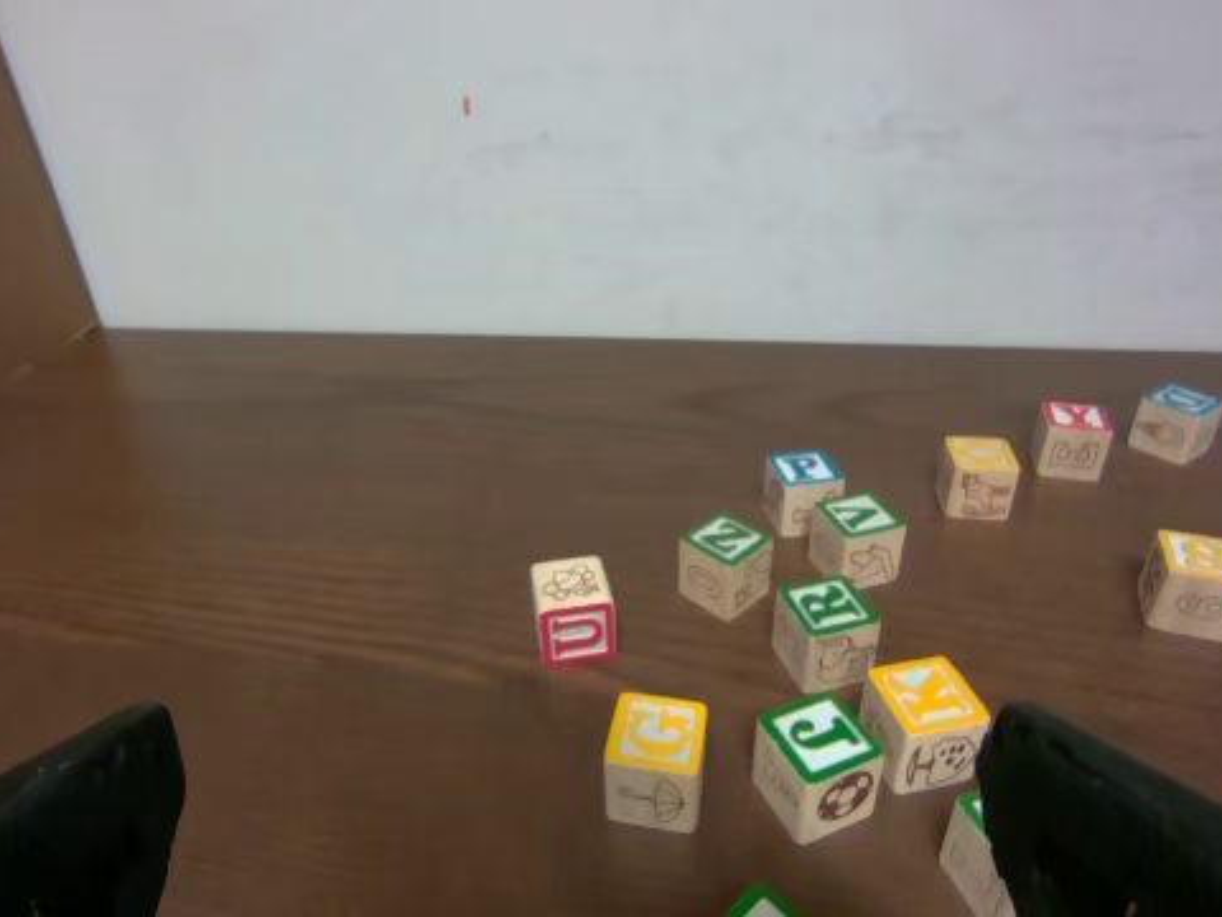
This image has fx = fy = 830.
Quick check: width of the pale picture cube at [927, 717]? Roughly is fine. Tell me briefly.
To fit around the pale picture cube at [927, 717], the fingers should spread 4 cm.
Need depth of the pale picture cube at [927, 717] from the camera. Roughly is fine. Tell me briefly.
The pale picture cube at [927, 717] has a depth from the camera of 27 cm.
